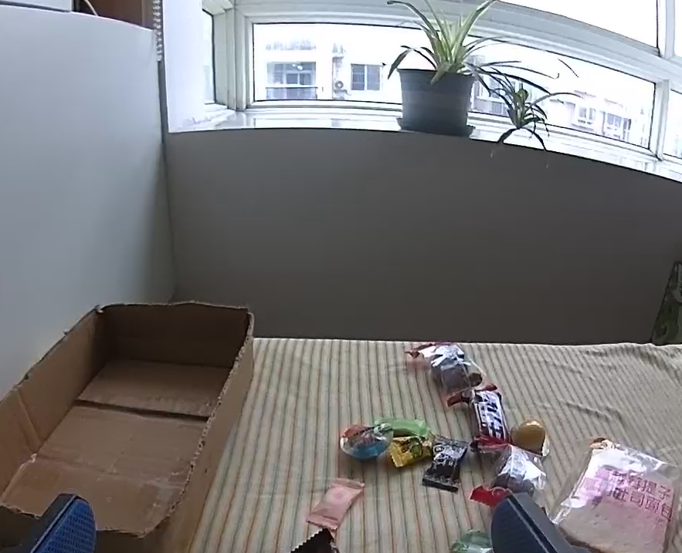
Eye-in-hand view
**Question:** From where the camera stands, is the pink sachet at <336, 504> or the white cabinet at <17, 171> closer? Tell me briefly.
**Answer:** The pink sachet is the nearer one.

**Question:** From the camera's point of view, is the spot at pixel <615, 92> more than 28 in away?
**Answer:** yes

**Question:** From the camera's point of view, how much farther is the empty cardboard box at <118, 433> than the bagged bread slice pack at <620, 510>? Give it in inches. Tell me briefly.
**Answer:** Estimated 3.8 in.

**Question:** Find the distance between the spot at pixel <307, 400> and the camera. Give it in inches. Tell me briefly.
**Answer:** It's roughly 16.0 in from the lens.

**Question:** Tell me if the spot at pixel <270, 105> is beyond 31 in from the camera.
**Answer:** yes

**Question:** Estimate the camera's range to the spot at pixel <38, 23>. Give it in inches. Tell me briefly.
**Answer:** Approximately 14.9 in.

